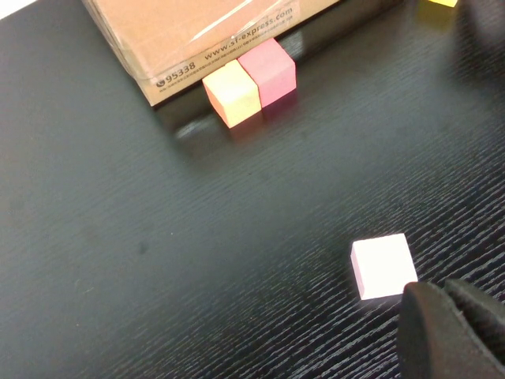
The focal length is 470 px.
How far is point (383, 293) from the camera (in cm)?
34.2
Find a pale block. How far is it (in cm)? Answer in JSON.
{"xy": [382, 266], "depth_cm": 33.6}
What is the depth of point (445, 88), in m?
0.424
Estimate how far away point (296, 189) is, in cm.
40.1
